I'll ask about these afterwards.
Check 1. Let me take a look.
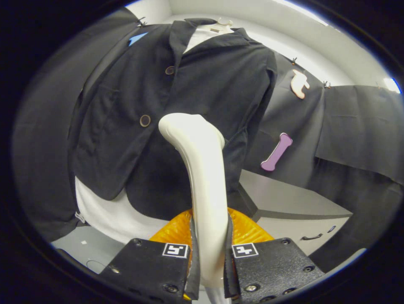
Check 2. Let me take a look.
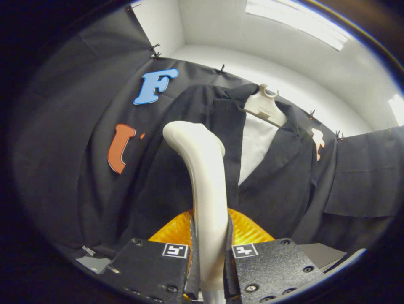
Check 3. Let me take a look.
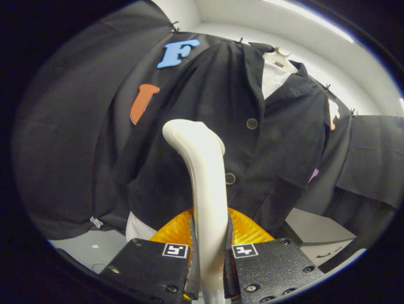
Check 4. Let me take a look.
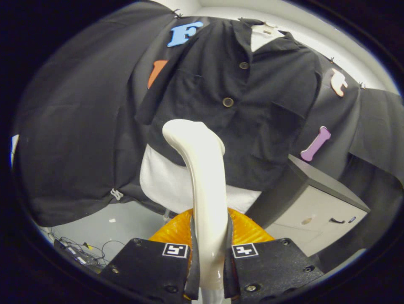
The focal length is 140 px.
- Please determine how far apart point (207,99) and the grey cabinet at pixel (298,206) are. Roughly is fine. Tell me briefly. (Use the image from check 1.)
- approx 13 inches
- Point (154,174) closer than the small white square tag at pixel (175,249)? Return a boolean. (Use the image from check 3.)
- False
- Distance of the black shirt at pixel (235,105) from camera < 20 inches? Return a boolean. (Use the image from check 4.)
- True
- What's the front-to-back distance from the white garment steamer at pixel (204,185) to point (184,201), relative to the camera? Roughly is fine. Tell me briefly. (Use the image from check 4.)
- About 9 inches further away.
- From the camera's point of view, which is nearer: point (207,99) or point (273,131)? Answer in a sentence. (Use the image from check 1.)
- Point (207,99) is closer.
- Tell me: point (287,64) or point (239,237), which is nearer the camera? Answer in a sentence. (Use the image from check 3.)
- That's point (239,237).
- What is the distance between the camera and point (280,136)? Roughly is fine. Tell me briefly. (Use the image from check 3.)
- Somewhere near 9 inches.
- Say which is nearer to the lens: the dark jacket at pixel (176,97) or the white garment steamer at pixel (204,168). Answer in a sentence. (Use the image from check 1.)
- That would be the white garment steamer.
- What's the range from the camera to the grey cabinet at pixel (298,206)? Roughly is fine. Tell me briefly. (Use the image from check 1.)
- Close to 9 inches.
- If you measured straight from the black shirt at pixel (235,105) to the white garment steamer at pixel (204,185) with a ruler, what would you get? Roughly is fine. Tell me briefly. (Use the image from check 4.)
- About 9 inches apart.
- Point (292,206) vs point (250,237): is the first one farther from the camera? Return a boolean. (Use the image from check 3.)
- True
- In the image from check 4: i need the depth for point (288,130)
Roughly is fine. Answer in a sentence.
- It's roughly 11 inches from the lens.
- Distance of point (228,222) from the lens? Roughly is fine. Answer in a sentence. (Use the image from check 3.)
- I'd estimate 4 inches.
